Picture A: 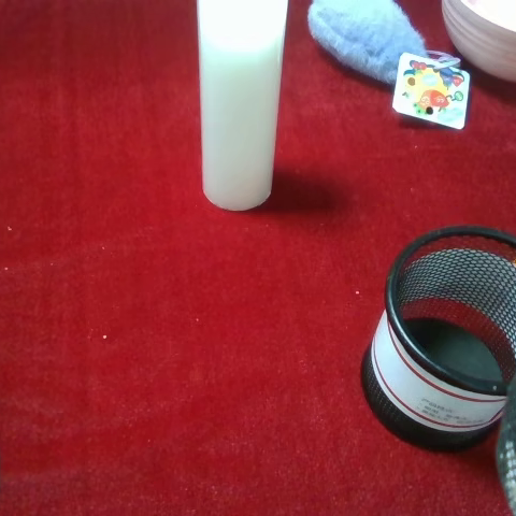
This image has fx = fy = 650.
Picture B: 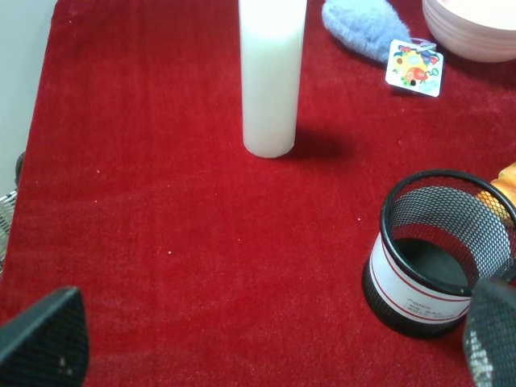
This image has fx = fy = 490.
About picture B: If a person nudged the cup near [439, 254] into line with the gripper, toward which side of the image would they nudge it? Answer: left
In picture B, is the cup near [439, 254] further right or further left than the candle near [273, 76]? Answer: right
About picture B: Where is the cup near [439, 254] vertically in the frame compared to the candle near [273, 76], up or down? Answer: down
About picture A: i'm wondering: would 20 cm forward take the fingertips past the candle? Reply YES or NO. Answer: NO
